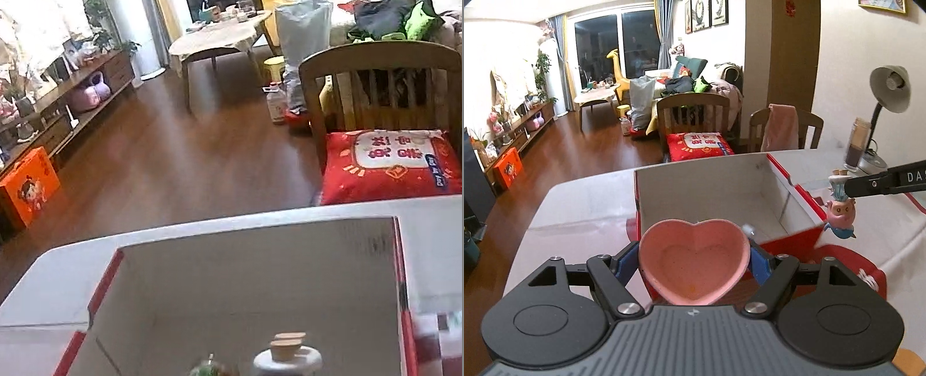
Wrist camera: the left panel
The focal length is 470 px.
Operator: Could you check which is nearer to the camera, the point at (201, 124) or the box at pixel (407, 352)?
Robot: The box at pixel (407, 352)
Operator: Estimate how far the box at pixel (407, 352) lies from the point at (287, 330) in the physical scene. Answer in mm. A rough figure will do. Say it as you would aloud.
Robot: One hundred eighty-four millimetres
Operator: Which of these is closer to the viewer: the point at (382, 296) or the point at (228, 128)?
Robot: The point at (382, 296)
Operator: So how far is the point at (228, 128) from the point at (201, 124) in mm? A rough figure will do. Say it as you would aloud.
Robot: Two hundred seventy-nine millimetres
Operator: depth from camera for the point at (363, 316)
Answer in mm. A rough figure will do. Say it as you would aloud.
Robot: Four hundred twenty-four millimetres
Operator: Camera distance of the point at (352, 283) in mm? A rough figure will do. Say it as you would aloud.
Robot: Four hundred twenty-four millimetres
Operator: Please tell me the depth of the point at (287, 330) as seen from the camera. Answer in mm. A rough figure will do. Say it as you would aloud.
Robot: Four hundred thirty-seven millimetres
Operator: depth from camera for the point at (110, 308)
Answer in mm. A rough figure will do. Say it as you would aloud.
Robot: Four hundred eighteen millimetres
